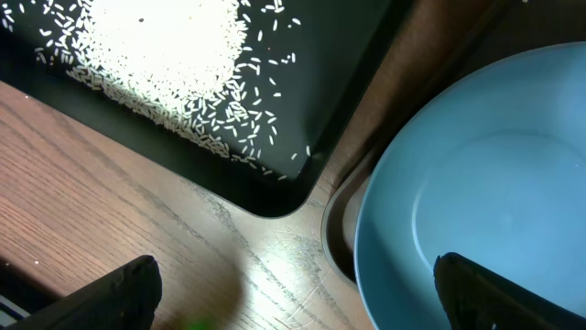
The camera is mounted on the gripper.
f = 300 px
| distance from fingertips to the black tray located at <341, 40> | 14.6 cm. |
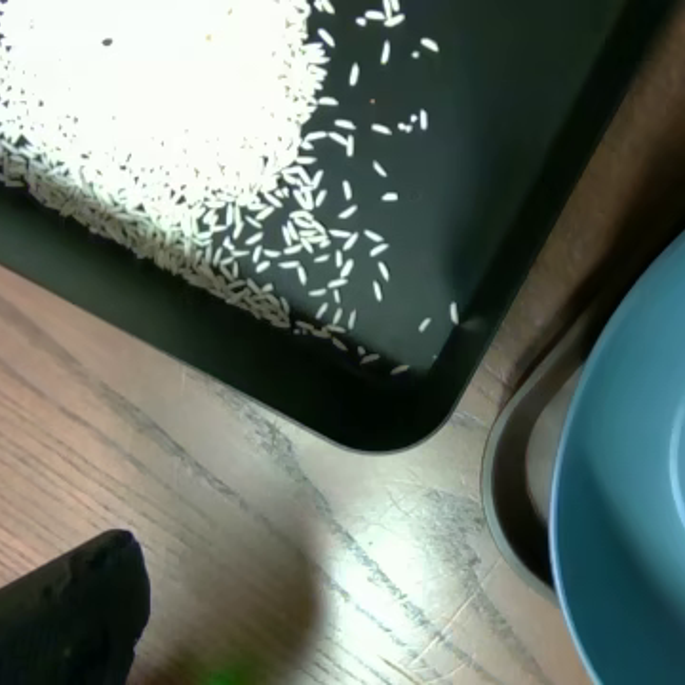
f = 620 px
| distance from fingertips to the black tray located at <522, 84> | 14.6 cm. |
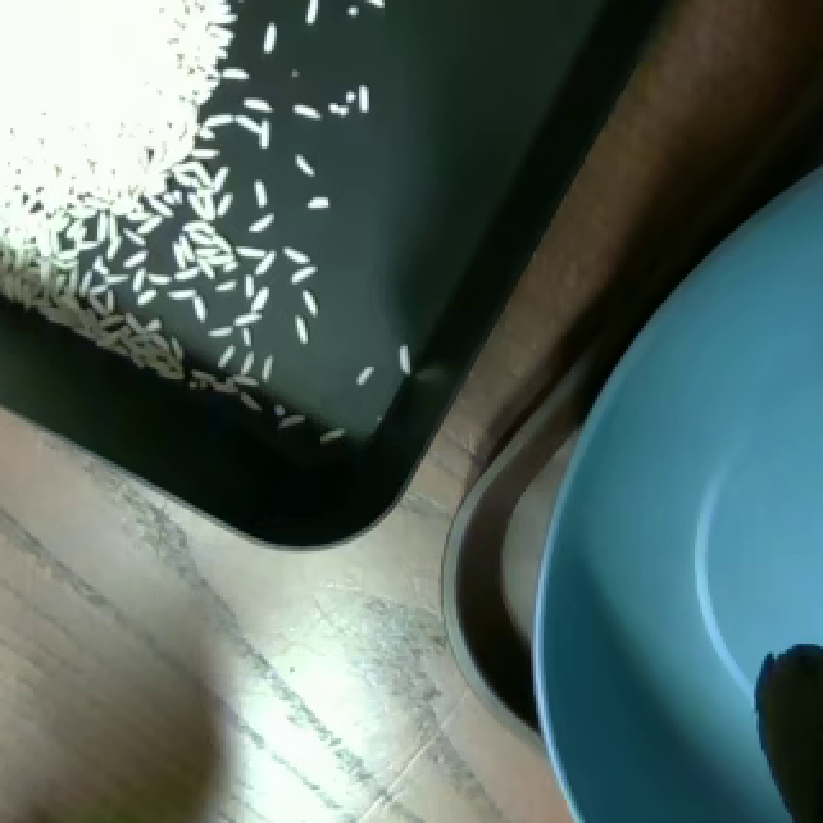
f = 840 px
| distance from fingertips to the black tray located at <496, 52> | 14.5 cm. |
